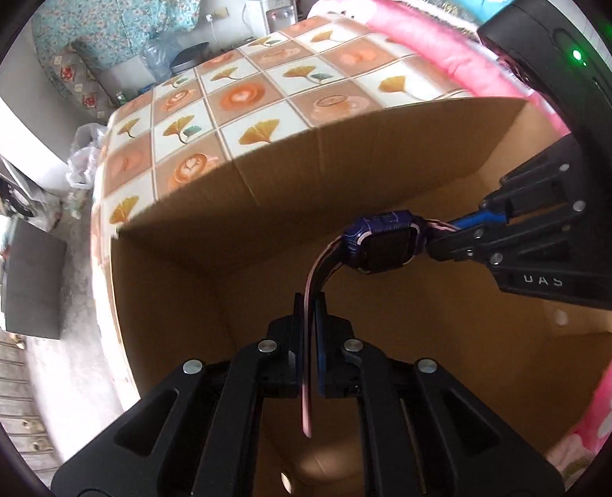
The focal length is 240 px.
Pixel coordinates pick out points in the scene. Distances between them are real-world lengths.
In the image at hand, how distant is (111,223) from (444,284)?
34.6cm

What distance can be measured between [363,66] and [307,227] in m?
0.28

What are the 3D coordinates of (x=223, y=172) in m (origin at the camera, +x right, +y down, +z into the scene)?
(-0.033, -0.031, 0.089)

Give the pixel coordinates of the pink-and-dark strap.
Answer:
(306, 383)

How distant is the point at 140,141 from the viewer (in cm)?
25.9

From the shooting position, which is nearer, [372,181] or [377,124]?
[377,124]

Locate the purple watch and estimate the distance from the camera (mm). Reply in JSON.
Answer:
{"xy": [387, 243], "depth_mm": 121}

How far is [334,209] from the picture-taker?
15.4cm

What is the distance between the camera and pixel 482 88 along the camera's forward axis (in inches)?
8.94

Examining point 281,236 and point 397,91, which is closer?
point 281,236

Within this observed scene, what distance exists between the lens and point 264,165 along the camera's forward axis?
9.6 centimetres

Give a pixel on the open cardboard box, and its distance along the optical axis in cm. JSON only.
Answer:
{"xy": [345, 176], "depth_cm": 12.7}

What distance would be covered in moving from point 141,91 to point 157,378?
6.288ft

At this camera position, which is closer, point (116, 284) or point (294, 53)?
point (116, 284)

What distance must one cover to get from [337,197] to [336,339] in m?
0.09

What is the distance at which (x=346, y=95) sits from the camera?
0.25 m

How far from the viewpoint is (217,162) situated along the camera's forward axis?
227 mm

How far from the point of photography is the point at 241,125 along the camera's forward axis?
0.24 m

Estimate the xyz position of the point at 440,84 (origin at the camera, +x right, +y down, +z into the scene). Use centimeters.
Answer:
(18.2, -21.9, 22.7)

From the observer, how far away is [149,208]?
83mm
